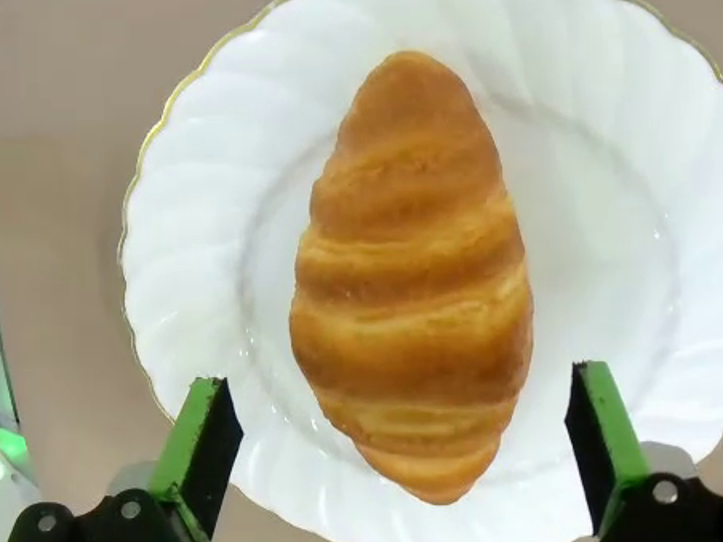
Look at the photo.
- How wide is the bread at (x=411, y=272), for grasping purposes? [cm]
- Approximately 6.3 cm
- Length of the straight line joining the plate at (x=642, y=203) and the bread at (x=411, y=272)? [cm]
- Approximately 7.5 cm
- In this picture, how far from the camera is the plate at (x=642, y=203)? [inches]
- Approximately 6.2 in
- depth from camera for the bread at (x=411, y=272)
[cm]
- Approximately 13.6 cm
